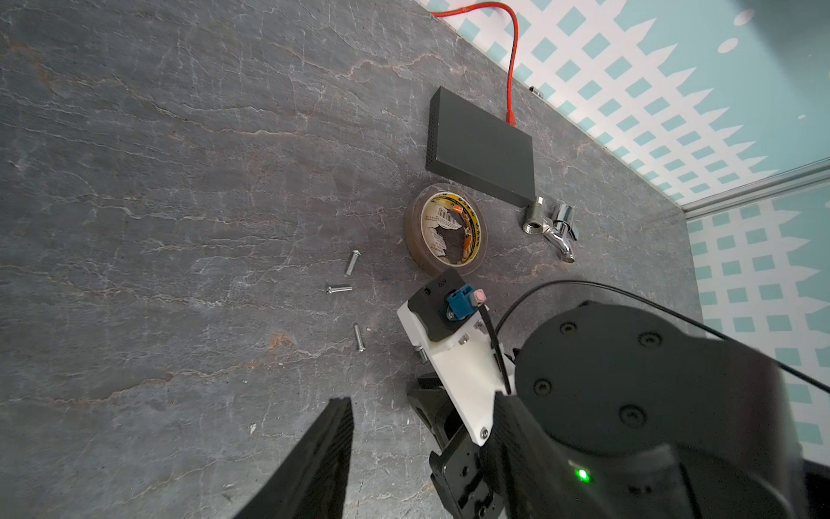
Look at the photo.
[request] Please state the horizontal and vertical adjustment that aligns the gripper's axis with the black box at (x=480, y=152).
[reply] right 3.0 inches / up 1.1 inches
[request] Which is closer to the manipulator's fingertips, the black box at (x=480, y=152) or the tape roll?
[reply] the tape roll
